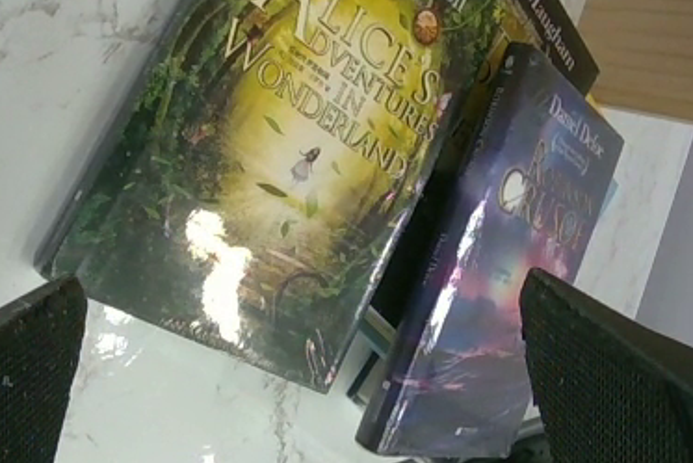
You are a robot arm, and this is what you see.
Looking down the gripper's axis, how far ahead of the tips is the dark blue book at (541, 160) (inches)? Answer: 7.1 inches from the fingertips.
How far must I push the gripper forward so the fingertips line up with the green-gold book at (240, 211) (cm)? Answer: The green-gold book at (240, 211): 10.4 centimeters.
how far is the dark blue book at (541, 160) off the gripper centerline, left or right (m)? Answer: Something like 0.130 meters to the right.
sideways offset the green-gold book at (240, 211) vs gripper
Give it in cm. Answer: 2.5 centimeters to the left, approximately.
